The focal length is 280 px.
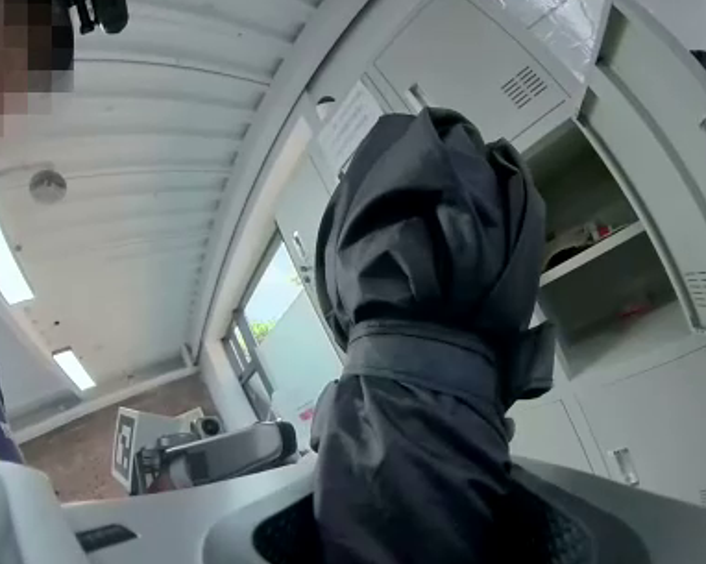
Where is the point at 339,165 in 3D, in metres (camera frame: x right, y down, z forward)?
(-0.045, -0.318, 0.762)

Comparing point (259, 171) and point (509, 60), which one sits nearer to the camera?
point (509, 60)

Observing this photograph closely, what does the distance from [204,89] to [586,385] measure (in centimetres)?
208.8

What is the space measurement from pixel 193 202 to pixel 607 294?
8.493 ft

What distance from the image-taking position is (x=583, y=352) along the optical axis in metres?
0.467

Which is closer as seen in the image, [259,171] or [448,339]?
[448,339]

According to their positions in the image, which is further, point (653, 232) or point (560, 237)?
point (560, 237)

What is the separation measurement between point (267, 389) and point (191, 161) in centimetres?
242.6

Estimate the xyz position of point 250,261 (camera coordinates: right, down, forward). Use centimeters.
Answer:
(-97.1, -19.8, 269.3)

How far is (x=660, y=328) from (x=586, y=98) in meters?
0.436

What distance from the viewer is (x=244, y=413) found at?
141.64 inches

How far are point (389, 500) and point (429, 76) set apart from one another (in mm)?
703

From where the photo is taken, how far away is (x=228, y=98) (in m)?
1.553

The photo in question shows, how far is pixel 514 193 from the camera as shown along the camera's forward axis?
8.8cm

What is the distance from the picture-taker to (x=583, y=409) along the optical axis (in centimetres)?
37.2

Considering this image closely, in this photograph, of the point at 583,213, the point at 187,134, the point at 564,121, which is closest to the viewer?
the point at 564,121

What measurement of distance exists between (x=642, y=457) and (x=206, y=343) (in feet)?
14.257

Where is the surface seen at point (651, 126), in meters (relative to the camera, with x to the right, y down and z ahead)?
(0.327, -0.200, 0.189)

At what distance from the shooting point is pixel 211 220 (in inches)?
95.51

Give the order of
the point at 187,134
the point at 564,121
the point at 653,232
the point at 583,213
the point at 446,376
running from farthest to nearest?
the point at 187,134 → the point at 583,213 → the point at 564,121 → the point at 653,232 → the point at 446,376

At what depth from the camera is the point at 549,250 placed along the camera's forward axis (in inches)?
23.15

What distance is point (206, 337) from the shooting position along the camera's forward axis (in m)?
3.673

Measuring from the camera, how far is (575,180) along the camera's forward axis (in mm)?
629
